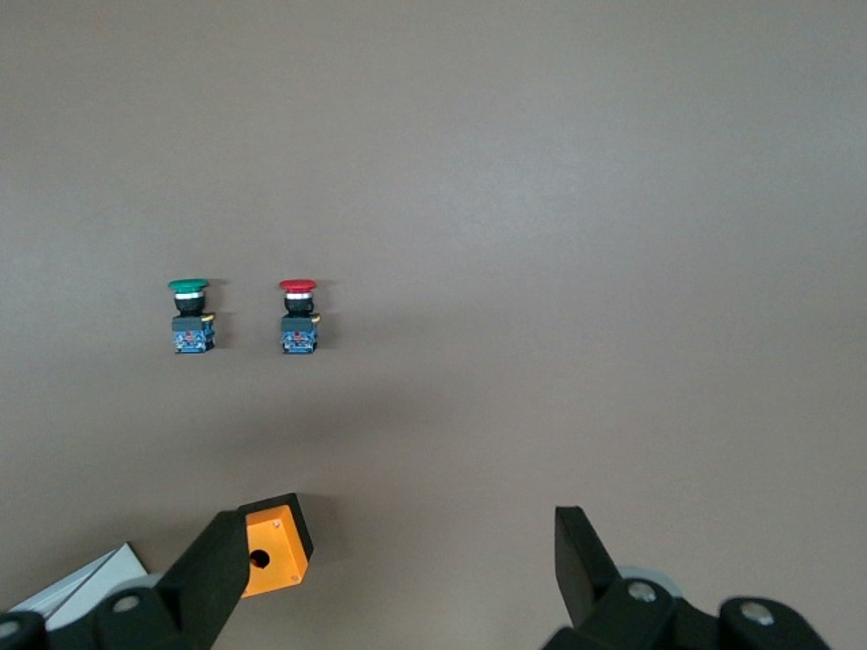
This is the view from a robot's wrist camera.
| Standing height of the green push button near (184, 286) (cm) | 2.8 |
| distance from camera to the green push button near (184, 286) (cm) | 55.0 |
